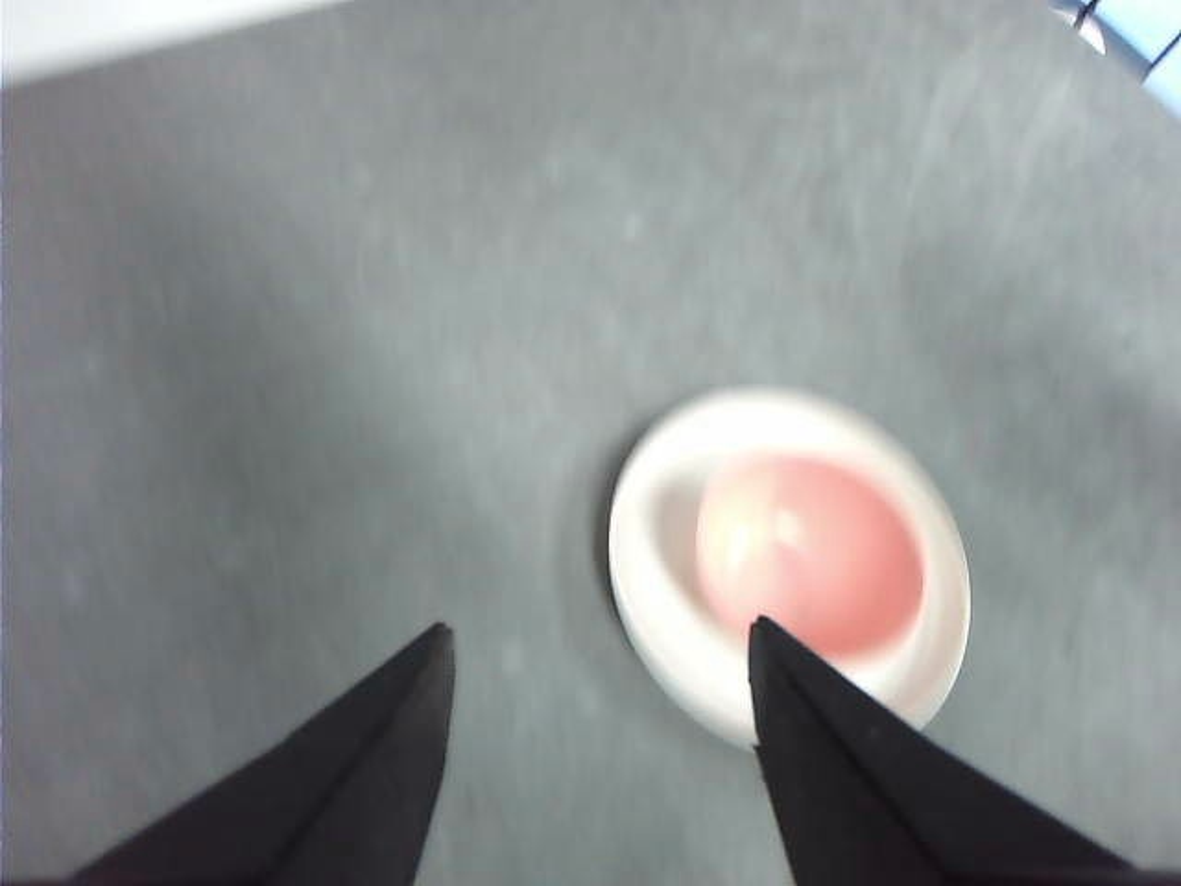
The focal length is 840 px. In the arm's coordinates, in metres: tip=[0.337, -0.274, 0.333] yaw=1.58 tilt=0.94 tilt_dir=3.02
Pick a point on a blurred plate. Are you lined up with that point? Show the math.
Blurred plate: at (644, 554)
Going straight down, the gripper lands at: (495, 871)
Error right in the picture ~ 0.069 m
Error up in the picture ~ 0.151 m
Picture right, in the arm's axes = (cos(yaw), sin(yaw)) = (cos(1.58), sin(1.58)) = (-0.009, 1.000)
Picture up, in the arm's axes = (-sin(yaw), cos(yaw)) = (-1.000, -0.009)
Move = error right * picture right + error up * picture up = 0.069 * (-0.009, 1.000) + 0.151 * (-1.000, -0.009) = (-0.152, 0.068) m
Goal = tip + move = (0.337, -0.274) + (-0.152, 0.068) = (0.185, -0.206) m
Length of the move = sqrt((-0.152)**2 + 0.068**2) = 0.167 m
Lined up (within 0.02 m)? 0.167 >= 0.02, so no
